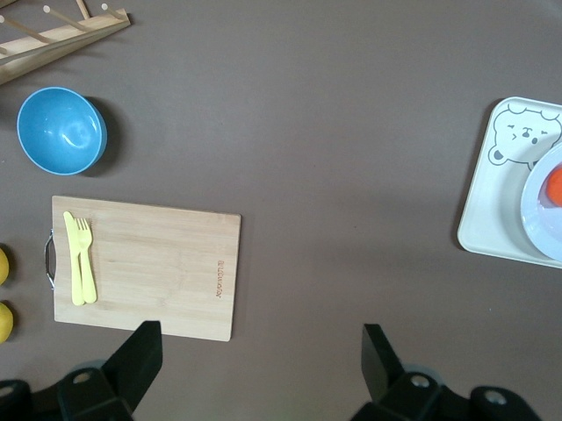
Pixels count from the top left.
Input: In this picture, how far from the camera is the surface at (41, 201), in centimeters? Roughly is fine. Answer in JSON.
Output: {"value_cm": 60}
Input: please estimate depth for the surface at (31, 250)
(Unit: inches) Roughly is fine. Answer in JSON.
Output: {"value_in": 24}
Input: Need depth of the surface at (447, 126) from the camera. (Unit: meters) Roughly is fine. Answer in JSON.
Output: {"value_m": 0.57}
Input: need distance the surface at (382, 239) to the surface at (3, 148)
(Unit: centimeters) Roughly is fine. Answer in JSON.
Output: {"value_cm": 68}
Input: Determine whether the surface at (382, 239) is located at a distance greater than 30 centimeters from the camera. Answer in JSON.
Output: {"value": true}
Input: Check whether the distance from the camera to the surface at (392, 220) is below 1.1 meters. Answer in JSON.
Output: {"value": true}
